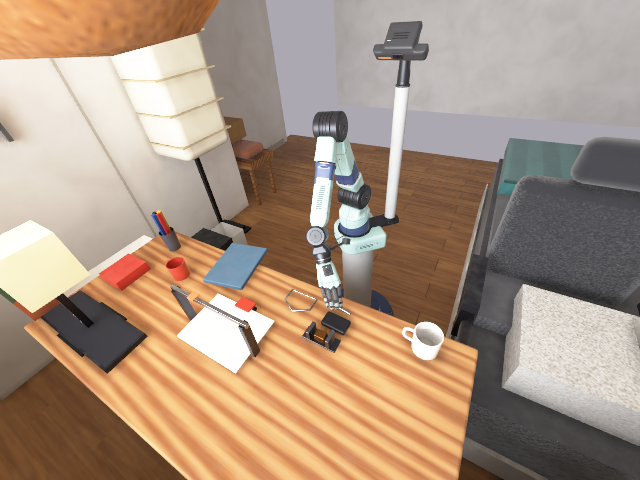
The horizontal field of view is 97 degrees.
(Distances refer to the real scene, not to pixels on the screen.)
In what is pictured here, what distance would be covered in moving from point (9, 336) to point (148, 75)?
67.34 inches

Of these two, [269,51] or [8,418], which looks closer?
[8,418]

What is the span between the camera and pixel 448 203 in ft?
9.367

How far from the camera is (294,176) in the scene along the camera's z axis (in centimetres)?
355.3

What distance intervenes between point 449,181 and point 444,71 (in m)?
2.530

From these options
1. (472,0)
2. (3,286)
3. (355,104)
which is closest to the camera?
(3,286)

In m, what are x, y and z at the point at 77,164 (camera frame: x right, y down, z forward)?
(-1.456, -0.453, 1.700)

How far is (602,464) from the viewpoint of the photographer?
0.851 metres

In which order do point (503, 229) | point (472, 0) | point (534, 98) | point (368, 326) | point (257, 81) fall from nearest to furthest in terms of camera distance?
1. point (368, 326)
2. point (503, 229)
3. point (257, 81)
4. point (472, 0)
5. point (534, 98)

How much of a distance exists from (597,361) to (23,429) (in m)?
2.680

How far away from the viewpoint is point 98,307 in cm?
118.0

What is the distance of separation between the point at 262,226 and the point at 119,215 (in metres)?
1.172

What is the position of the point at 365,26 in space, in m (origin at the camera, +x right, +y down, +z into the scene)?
(0.757, -3.554, 4.715)

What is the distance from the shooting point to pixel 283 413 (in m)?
0.844

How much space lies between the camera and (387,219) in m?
1.416

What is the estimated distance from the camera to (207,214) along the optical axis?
2.662m

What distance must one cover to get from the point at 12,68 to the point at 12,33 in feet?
5.408

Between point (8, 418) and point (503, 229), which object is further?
point (8, 418)

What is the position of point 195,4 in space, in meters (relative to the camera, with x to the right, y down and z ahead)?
(-0.184, -0.348, 0.418)

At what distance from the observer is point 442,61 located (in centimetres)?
448.4

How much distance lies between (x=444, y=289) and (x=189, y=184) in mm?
2204

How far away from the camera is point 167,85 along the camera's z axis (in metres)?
1.693
